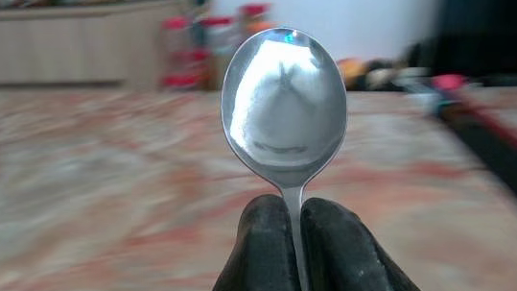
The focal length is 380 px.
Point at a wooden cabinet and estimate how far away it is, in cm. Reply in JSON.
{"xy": [44, 50], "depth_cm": 83.2}
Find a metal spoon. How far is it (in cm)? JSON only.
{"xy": [283, 104], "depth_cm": 12.3}
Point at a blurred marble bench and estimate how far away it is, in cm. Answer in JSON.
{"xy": [71, 209], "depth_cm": 36.9}
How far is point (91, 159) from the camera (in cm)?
47.8
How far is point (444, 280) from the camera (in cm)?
26.1
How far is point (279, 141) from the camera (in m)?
0.120
